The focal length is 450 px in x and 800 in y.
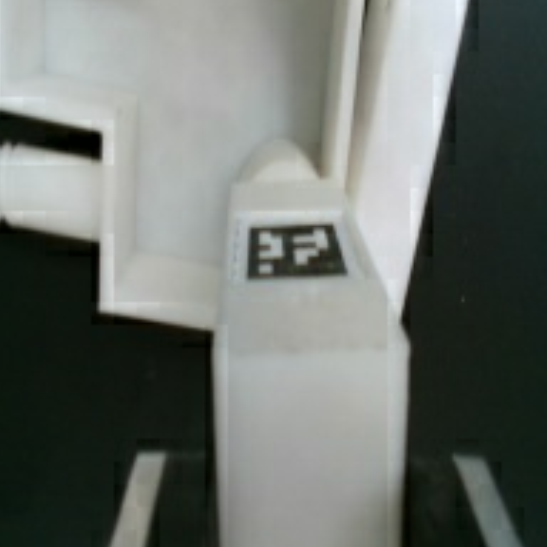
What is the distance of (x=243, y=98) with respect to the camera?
5.96 inches

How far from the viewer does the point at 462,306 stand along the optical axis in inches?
6.70

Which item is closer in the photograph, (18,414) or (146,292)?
(146,292)

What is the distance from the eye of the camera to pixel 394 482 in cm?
7.2

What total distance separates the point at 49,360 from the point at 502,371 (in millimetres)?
171

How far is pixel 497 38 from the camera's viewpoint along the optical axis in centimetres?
15.4

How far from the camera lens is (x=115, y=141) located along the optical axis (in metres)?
0.131

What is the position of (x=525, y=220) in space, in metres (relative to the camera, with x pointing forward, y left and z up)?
(0.166, -0.093, 0.011)

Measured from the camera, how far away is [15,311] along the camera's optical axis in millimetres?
162

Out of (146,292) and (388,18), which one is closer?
(388,18)

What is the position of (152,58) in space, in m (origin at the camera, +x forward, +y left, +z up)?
(0.148, 0.040, 0.040)

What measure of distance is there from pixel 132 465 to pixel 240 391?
122 millimetres

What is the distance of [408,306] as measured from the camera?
169 mm

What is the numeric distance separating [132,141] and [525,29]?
0.135 m

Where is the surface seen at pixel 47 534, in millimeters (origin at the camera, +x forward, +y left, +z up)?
(178, 88, -57)

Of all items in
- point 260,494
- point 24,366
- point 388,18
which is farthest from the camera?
point 24,366

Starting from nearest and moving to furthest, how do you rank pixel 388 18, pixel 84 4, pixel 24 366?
1. pixel 388 18
2. pixel 84 4
3. pixel 24 366

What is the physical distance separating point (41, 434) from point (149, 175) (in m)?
0.071

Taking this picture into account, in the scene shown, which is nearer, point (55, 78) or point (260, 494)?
point (260, 494)

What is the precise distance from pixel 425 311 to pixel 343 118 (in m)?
0.064

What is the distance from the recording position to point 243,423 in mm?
68

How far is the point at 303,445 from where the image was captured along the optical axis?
0.227ft

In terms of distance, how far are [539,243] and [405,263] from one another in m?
0.069
